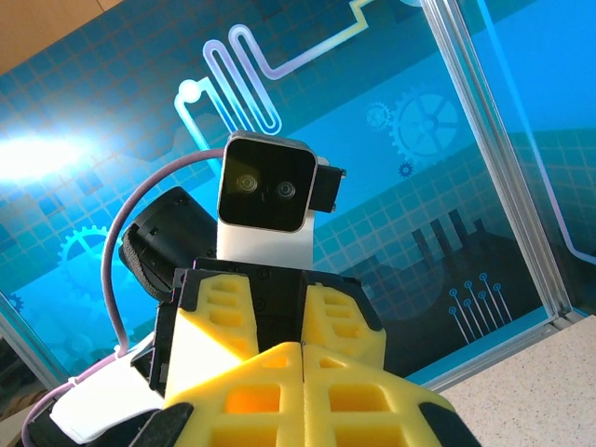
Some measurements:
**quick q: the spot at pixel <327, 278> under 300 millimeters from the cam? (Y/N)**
Y

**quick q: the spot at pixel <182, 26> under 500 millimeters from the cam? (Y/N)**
N

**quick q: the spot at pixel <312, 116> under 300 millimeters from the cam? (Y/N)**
N

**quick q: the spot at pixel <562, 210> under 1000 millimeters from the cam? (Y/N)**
Y

